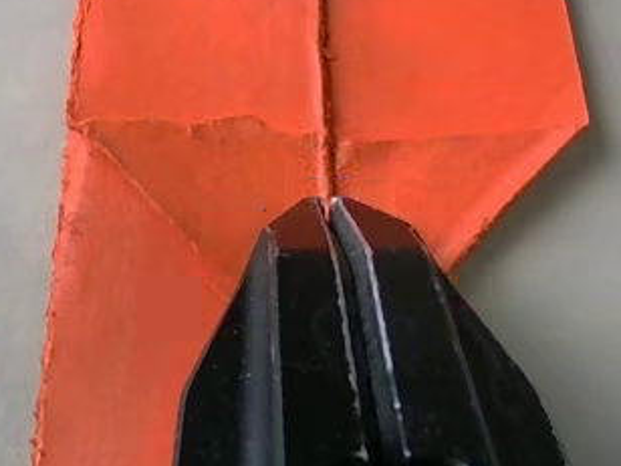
Can you tell if the point at column 35, row 271 is closer to the camera than the point at column 513, row 408?
Options: Yes | No
Answer:
No
Can you tell if the point at column 452, row 295 is closer to the camera than the point at column 537, row 259?
Options: No | Yes
Answer:
Yes
depth from camera for the point at column 535, row 317
Options: 102 mm | 58 mm
Answer:
102 mm
the depth at the point at column 615, row 339?
Options: 101 mm | 211 mm
Answer:
101 mm
In the actual world, the point at column 452, row 295 is how far from the point at column 513, row 408?
Options: 26 mm | 15 mm
Answer:
15 mm
How far away from the viewer does the point at column 523, row 122 sit?
Options: 74 mm | 50 mm | 109 mm | 160 mm
Answer:
109 mm
